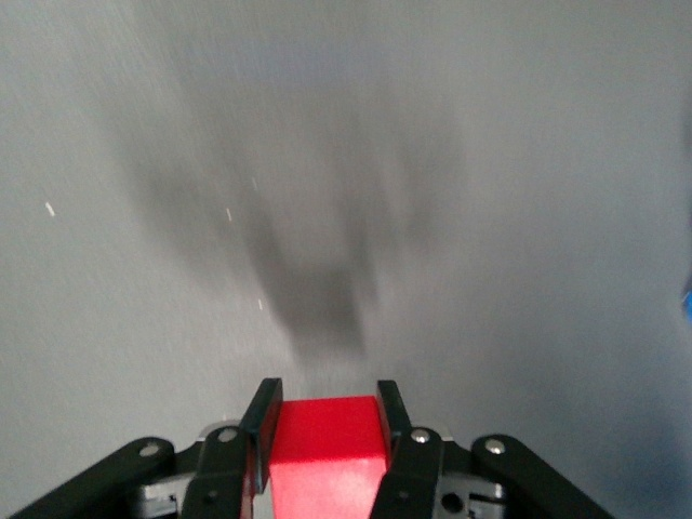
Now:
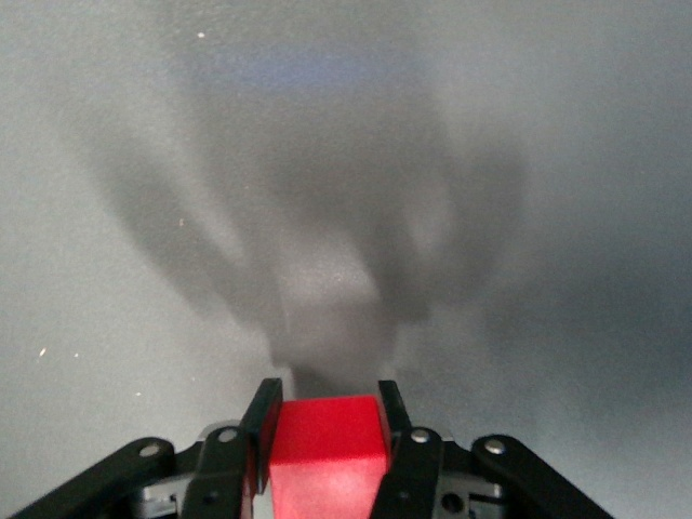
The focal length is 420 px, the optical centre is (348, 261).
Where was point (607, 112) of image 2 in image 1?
[513, 358]
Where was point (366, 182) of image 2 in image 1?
hidden
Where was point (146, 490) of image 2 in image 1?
on the gripper
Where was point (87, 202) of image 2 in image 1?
[158, 410]
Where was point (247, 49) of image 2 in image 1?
[288, 319]
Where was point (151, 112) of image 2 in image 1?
[217, 354]
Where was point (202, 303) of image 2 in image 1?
hidden
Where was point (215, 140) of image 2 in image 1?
[258, 372]
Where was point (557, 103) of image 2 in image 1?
[482, 352]
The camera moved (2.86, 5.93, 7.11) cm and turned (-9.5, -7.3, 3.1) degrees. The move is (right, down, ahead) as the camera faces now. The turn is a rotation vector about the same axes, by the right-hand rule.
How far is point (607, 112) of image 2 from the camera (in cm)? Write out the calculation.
Same point in image 1: (513, 358)
Lens distortion: small
With the camera's turn undone = (513, 358) rotated by (9.5, 7.3, -3.1) degrees = (577, 280)
Parallax in y = 280 - 112 = 168 px
Pixels from centre = 280 - 261 = 19 px
Depth = (focal length * move down - pixels from centre * move ahead) / parallax = (420 * 5.93 - 19 * 7.11) / 168 = (2490.6 - 135.09) / 168 = 2355.51 / 168 = 14.0 cm
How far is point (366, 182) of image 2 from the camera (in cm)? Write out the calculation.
Same point in image 1: hidden, so can't triangulate
Estimated depth ~ 14.3 cm
